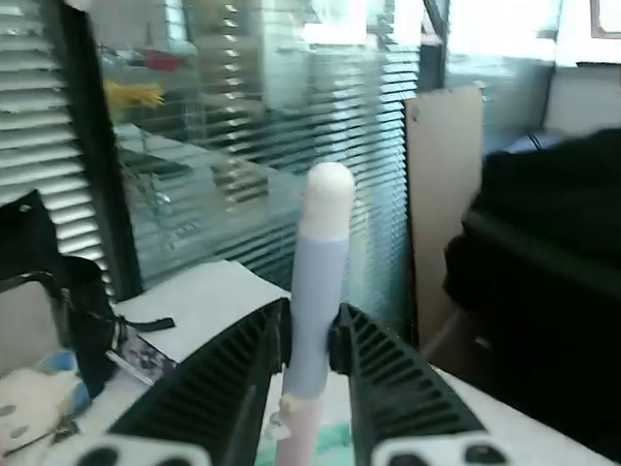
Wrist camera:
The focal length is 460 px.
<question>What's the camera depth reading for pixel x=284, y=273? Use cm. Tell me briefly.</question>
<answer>Approximately 104.4 cm.</answer>
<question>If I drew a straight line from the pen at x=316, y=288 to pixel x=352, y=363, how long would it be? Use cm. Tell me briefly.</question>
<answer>About 2.5 cm.</answer>
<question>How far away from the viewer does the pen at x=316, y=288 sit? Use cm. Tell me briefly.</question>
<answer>Approximately 12.8 cm.</answer>
